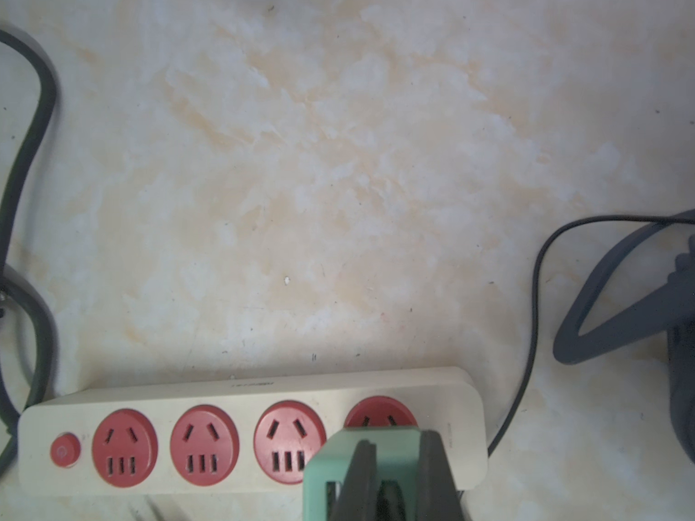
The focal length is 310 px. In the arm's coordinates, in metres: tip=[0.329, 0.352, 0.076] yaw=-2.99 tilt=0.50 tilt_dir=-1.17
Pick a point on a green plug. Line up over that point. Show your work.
Green plug: pixel (323, 471)
Spot straight below the gripper: (392, 399)
Gap right in the image ≈ -0.015 m
Gap up in the image ≈ -0.003 m
Image right, in the arm's axes = (cos(yaw), sin(yaw)) = (cos(-2.99), sin(-2.99)) = (-0.989, -0.151)
Image up, in the arm's axes = (-sin(yaw), cos(yaw)) = (0.151, -0.989)
Move = gap right * image right + gap up * image up = -0.015 * (-0.989, -0.151) + (-0.003) * (0.151, -0.989) = (0.014, 0.005) m
Target = tip + move = (0.329, 0.352) + (0.014, 0.005) = (0.343, 0.357) m
Length of the move = sqrt(0.014^2 + 0.005^2) = 0.015 m
Already lined up (within 0.02 m)? 0.015 < 0.02, so yes
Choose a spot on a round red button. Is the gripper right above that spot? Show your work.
Round red button: pixel (65, 450)
Spot straight below the gripper: (392, 399)
Gap right in the image ≈ -0.162 m
Gap up in the image ≈ -0.031 m
Image right, in the arm's axes = (cos(yaw), sin(yaw)) = (cos(-2.99), sin(-2.99)) = (-0.989, -0.151)
Image up, in the arm's axes = (-sin(yaw), cos(yaw)) = (0.151, -0.989)
Move = gap right * image right + gap up * image up = -0.162 * (-0.989, -0.151) + (-0.031) * (0.151, -0.989) = (0.156, 0.055) m
Target = tip + move = (0.329, 0.352) + (0.156, 0.055) = (0.485, 0.407) m
Length of the move = sqrt(0.156^2 + 0.055^2) = 0.165 m
Lined up (within 0.02 m)? 0.165 >= 0.02, so no
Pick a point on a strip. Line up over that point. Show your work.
Strip: pixel (248, 392)
Spot straight below the gripper: (392, 399)
Gap right in the image ≈ -0.068 m
Gap up in the image ≈ -0.002 m
Image right, in the arm's axes = (cos(yaw), sin(yaw)) = (cos(-2.99), sin(-2.99)) = (-0.989, -0.151)
Image up, in the arm's axes = (-sin(yaw), cos(yaw)) = (0.151, -0.989)
Move = gap right * image right + gap up * image up = -0.068 * (-0.989, -0.151) + (-0.002) * (0.151, -0.989) = (0.067, 0.012) m
Target = tip + move = (0.329, 0.352) + (0.067, 0.012) = (0.396, 0.364) m
Length of the move = sqrt(0.067^2 + 0.012^2) = 0.068 m
Already lined up (within 0.02 m)? 0.068 >= 0.02, so no
